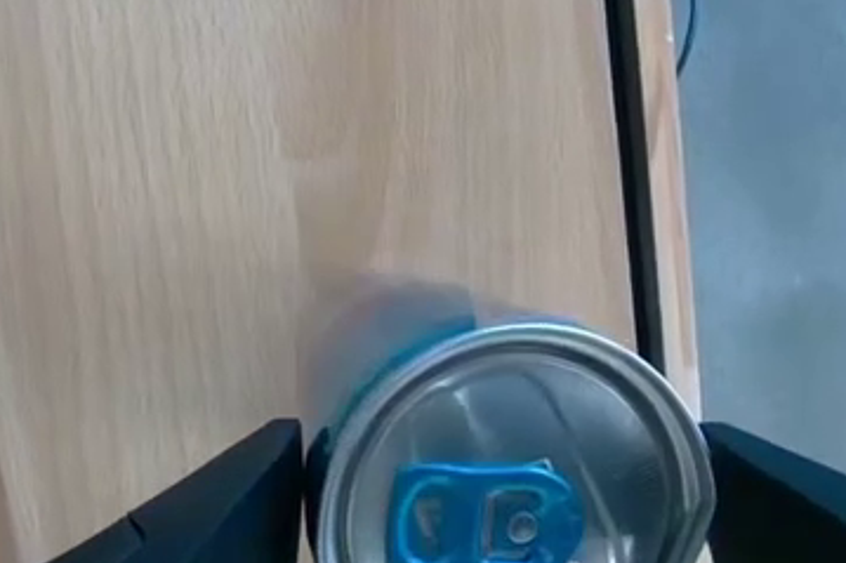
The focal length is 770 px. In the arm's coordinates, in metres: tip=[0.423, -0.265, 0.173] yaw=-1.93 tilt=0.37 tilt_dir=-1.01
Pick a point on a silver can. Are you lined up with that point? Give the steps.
Silver can: pixel (512, 500)
Spot straight below the gripper: (521, 452)
Offset right in the picture ~ -0.005 m
Offset up in the picture ~ -0.003 m
Picture right, in the arm's axes = (cos(yaw), sin(yaw)) = (cos(-1.93), sin(-1.93)) = (-0.352, -0.936)
Picture up, in the arm's axes = (-sin(yaw), cos(yaw)) = (0.936, -0.352)
Move = offset right * picture right + offset up * picture up = -0.005 * (-0.352, -0.936) + (-0.003) * (0.936, -0.352) = (-0.001, 0.006) m
New position = tip + move = (0.423, -0.265) + (-0.001, 0.006) = (0.422, -0.259) m
Distance to move = sqrt((-0.001)**2 + 0.006**2) = 0.006 m
Lined up (within 0.02 m)? 0.006 < 0.02, so yes
